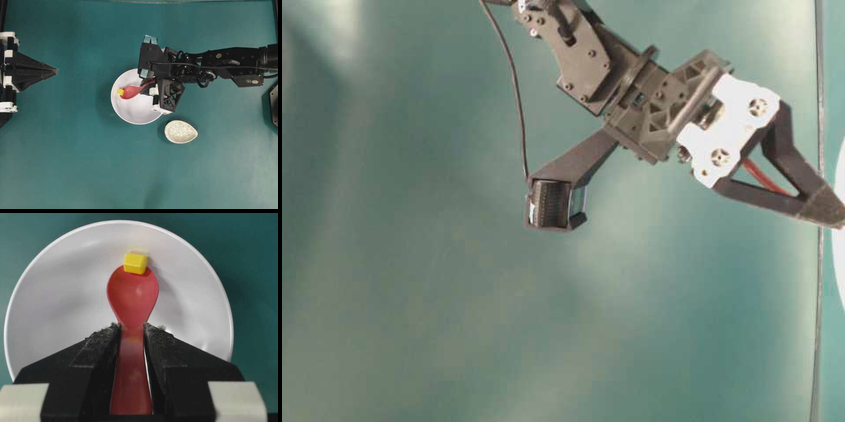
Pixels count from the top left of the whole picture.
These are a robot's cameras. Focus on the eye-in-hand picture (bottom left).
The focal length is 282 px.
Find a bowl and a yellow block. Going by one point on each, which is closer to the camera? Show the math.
Bowl: at (56, 299), depth ~ 22.3 cm
Yellow block: at (135, 263), depth ~ 20.0 cm
Depths: 20.0 < 22.3
Closer to the camera: yellow block
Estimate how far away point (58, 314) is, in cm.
22.7
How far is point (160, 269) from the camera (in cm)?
22.1
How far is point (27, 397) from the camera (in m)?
0.077
